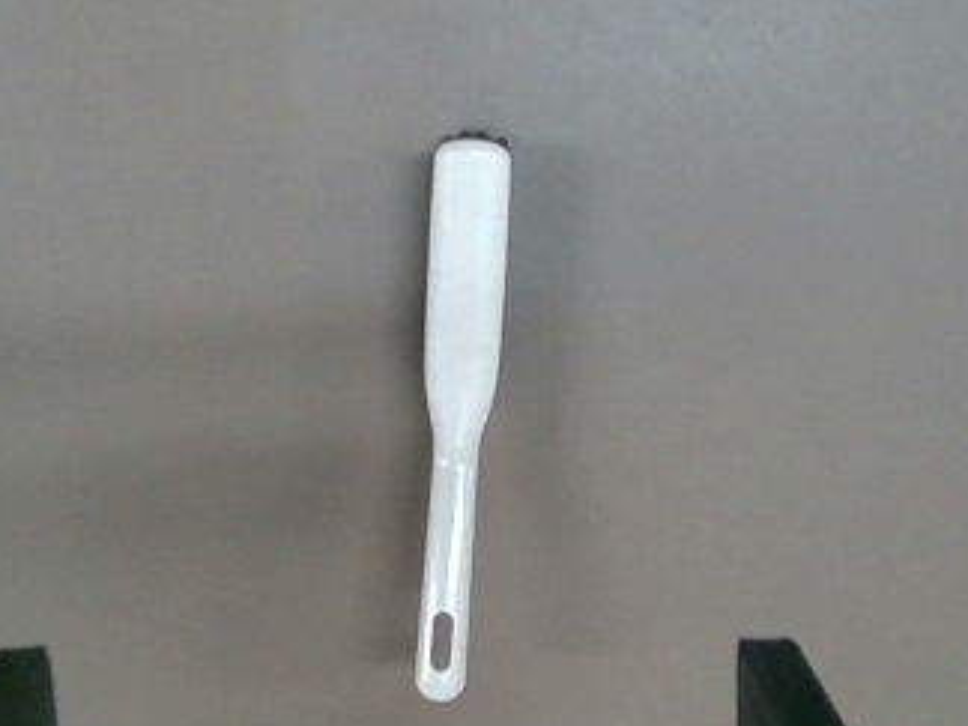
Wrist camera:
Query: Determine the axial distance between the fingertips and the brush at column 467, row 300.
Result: 42.0 cm
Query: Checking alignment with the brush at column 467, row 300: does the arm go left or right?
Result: right
